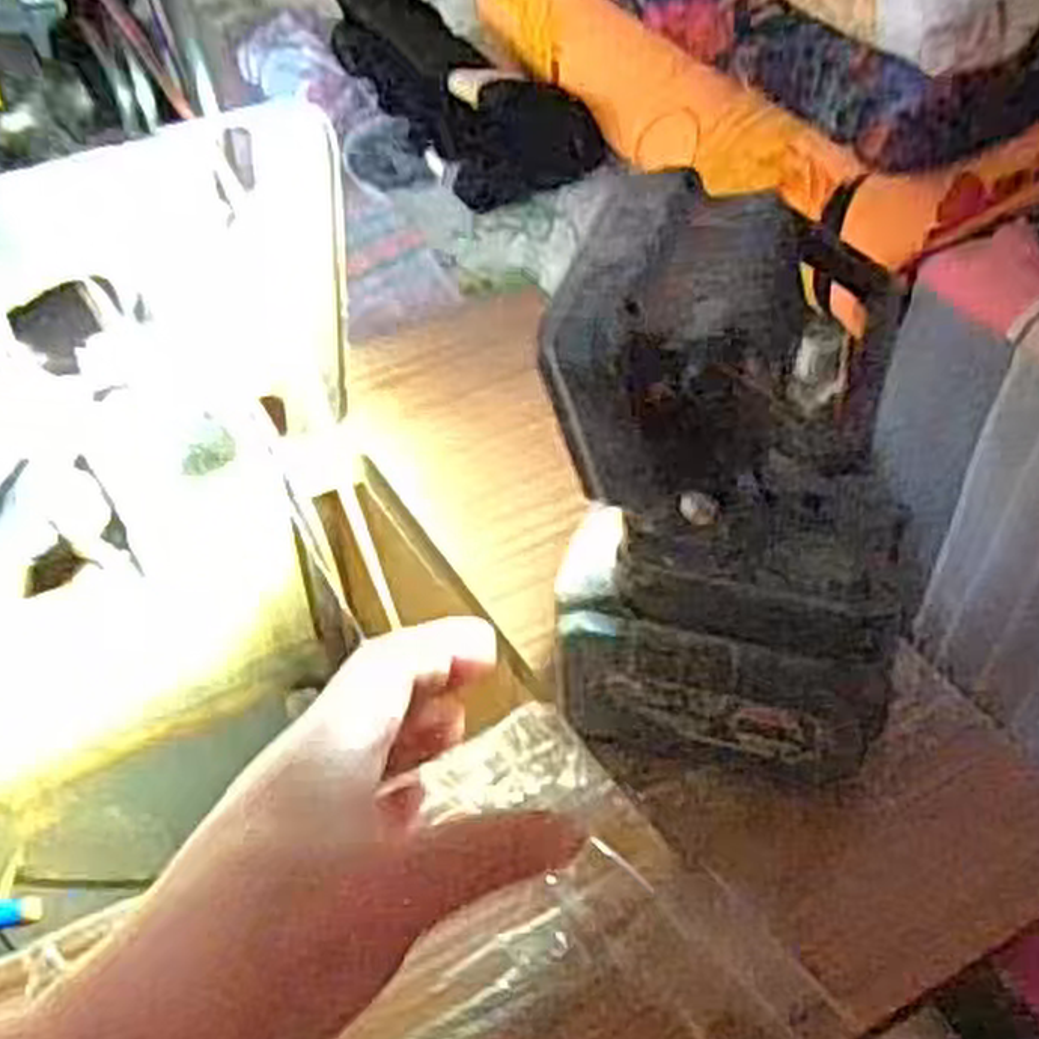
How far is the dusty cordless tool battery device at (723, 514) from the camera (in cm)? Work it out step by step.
Opposite edges: (689, 172), (719, 763)
Actual size: about 19.6 cm
Apparent size = sqrt((719 - 689)^2 + (763 - 172)^2) = 592 px
Focal length: about 1190 px
Depth = focal length * actual size / apparent size = 1190 * 19.6 / 592 = 39.4 cm
